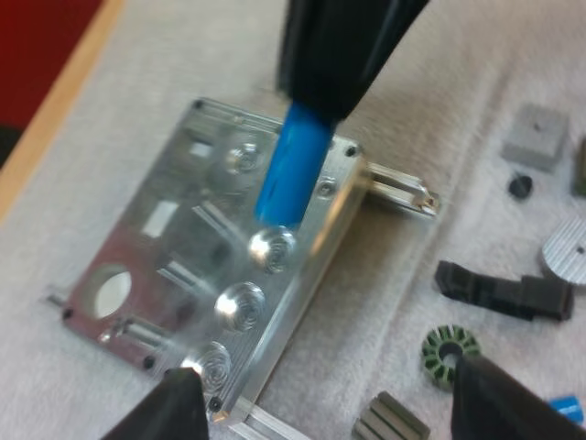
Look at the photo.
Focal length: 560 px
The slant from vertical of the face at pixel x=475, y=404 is 20 degrees.
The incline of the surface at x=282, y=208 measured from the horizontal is 51 degrees.
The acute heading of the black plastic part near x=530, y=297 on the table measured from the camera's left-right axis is 20 degrees.
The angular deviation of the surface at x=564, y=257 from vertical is 74 degrees.
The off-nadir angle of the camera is 30 degrees.
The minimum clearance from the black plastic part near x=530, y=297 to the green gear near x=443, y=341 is 2.6 cm.
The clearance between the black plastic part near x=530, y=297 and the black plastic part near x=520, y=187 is 7.3 cm.
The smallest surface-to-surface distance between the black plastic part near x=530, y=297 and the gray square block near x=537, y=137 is 9.6 cm.
